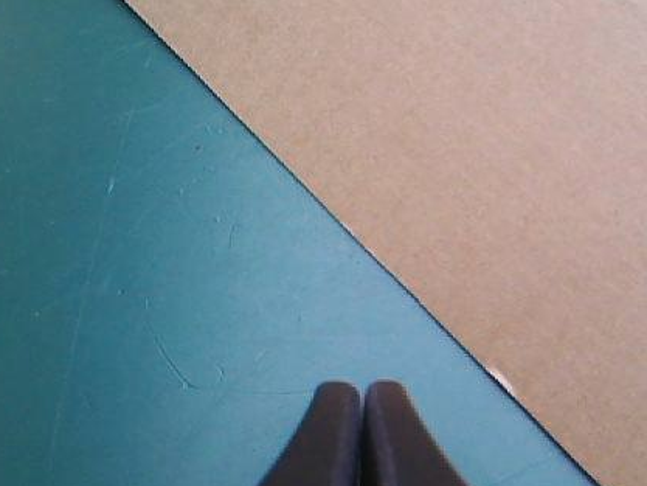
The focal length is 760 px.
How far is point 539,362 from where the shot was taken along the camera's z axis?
208 millimetres

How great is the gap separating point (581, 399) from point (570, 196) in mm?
58

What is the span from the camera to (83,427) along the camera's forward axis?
210 millimetres

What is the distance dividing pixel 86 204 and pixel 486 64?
0.127 meters

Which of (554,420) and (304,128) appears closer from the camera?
(554,420)

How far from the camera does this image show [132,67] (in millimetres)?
241

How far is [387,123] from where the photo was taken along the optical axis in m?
0.230

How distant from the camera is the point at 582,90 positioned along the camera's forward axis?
0.228 meters

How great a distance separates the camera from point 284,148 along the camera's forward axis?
0.759ft

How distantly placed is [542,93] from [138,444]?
15.3cm

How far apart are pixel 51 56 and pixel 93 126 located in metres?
0.029

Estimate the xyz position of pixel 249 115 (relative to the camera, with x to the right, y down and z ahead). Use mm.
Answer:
(-23, -39, 236)

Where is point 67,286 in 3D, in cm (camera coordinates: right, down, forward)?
(-7.3, 1.2, 22.2)

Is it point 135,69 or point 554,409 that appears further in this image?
point 135,69

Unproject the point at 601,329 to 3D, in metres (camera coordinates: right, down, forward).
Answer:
(0.076, 0.024, 0.209)

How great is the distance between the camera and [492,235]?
21.8 centimetres

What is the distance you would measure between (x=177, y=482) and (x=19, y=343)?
0.059 meters

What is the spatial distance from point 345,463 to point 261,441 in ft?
0.388

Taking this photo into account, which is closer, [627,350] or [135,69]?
[627,350]

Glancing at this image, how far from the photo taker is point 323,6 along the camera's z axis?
0.245 meters

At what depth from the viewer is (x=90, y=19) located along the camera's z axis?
0.809 ft
